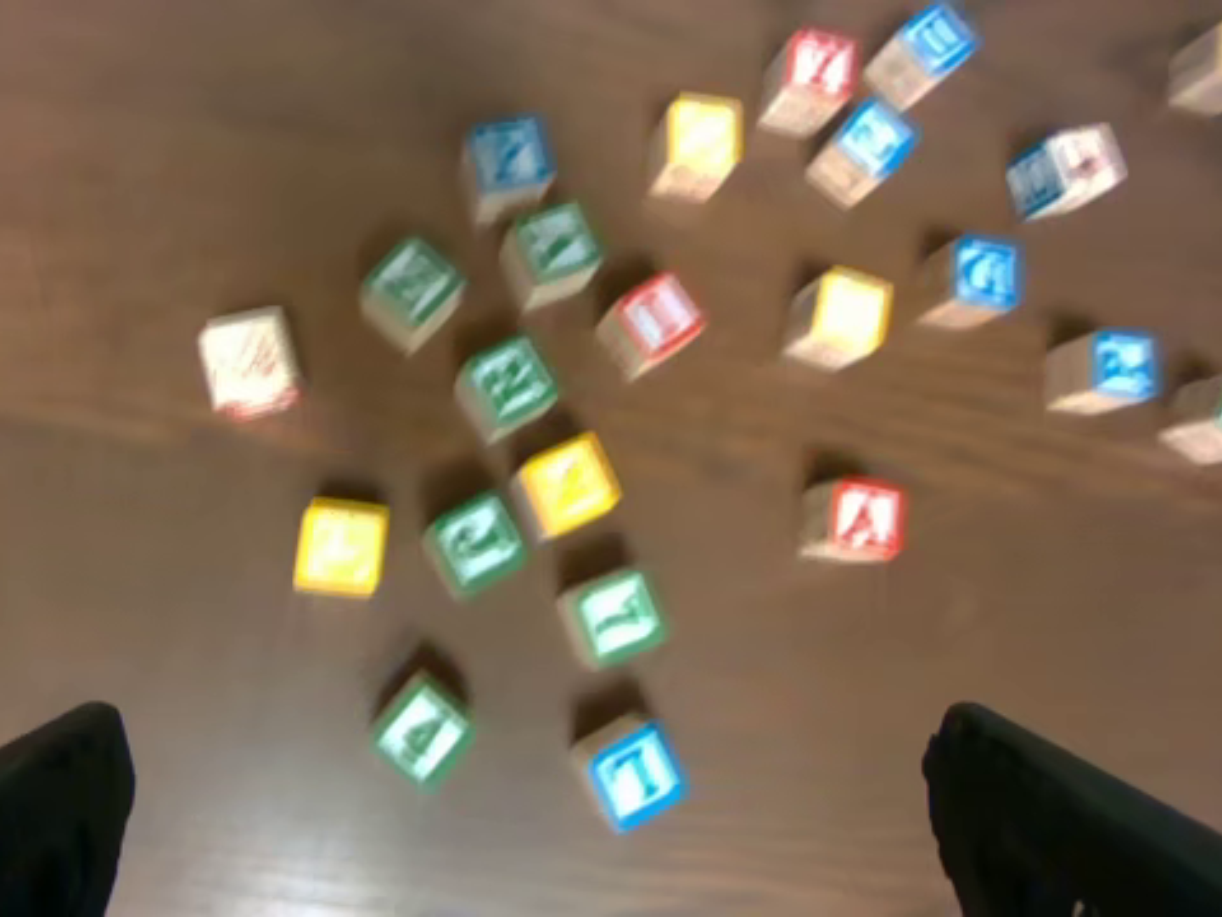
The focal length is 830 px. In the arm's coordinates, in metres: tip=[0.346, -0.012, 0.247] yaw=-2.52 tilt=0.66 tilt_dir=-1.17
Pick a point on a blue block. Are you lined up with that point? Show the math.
Blue block: at (637, 780)
Going straight down, the gripper lands at: (414, 655)
Gap right in the image ≈ 0.084 m
Gap up in the image ≈ -0.046 m
Image right, in the arm's axes = (cos(yaw), sin(yaw)) = (cos(-2.52), sin(-2.52)) = (-0.813, -0.582)
Image up, in the arm's axes = (-sin(yaw), cos(yaw)) = (0.582, -0.813)
Move = gap right × image right + gap up × image up = 0.084 × (-0.813, -0.582) + (-0.046) × (0.582, -0.813) = (-0.095, -0.011) m
Target = tip + move = (0.346, -0.012) + (-0.095, -0.011) = (0.251, -0.023) m
Length of the move = √((-0.095)² + (-0.011)²) = 0.096 m
Lined up (within 0.02 m)? 0.096 ≥ 0.02, so no
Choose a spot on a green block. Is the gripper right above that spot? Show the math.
Green block: at (423, 727)
Going straight down, the gripper lands at: (414, 655)
Gap right in the image ≈ 0.003 m
Gap up in the image ≈ -0.024 m
Image right, in the arm's axes = (cos(yaw), sin(yaw)) = (cos(-2.52), sin(-2.52)) = (-0.813, -0.582)
Image up, in the arm's axes = (-sin(yaw), cos(yaw)) = (0.582, -0.813)
Move = gap right × image right + gap up × image up = 0.003 × (-0.813, -0.582) + (-0.024) × (0.582, -0.813) = (-0.016, 0.018) m
Target = tip + move = (0.346, -0.012) + (-0.016, 0.018) = (0.330, 0.006) m
Length of the move = √((-0.016)² + 0.018²) = 0.024 m
Lined up (within 0.02 m)? 0.024 ≥ 0.02, so no
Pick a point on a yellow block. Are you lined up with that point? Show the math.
Yellow block: at (571, 487)
Going straight down, the gripper lands at: (414, 655)
Gap right in the image ≈ 0.059 m
Gap up in the image ≈ 0.066 m
Image right, in the arm's axes = (cos(yaw), sin(yaw)) = (cos(-2.52), sin(-2.52)) = (-0.813, -0.582)
Image up, in the arm's axes = (-sin(yaw), cos(yaw)) = (0.582, -0.813)
Move = gap right × image right + gap up × image up = 0.059 × (-0.813, -0.582) + 0.066 × (0.582, -0.813) = (-0.010, -0.088) m
Target = tip + move = (0.346, -0.012) + (-0.010, -0.088) = (0.336, -0.100) m
Length of the move = √((-0.010)² + (-0.088)²) = 0.089 m
Lined up (within 0.02 m)? 0.089 ≥ 0.02, so no
